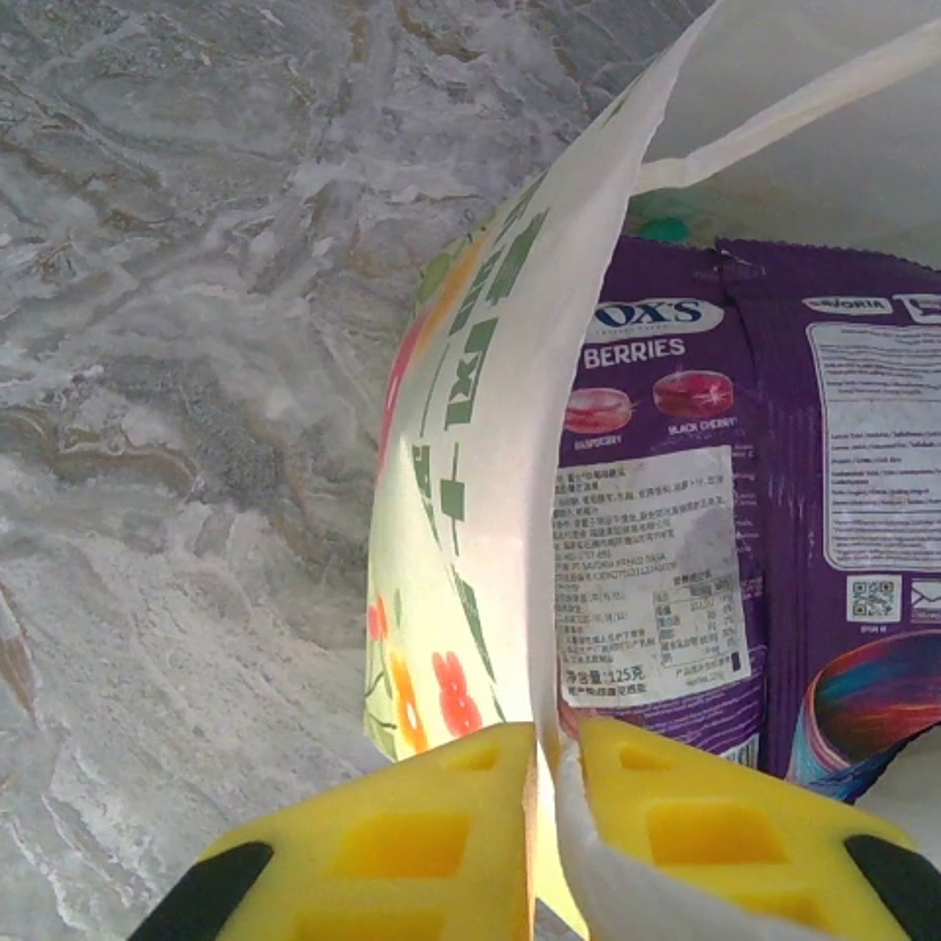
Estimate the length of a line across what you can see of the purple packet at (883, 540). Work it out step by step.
True span ≈ 12.7 cm
Endpoints: (860, 252), (901, 746)
Span in pixels = √((901 − 860)² + (746 − 252)²) = 496 px
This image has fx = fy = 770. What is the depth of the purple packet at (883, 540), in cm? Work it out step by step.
Depth = focal length × true span / span in pixels = 770 × 12.7 / 496 = 19.7 cm
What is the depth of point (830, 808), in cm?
6.7
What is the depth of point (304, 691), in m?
0.32
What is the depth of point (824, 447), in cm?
18.0
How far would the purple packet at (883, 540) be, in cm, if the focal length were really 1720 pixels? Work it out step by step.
Depth = focal length × true span / span in pixels = 1720 × 12.7 / 496 = 44.0 cm
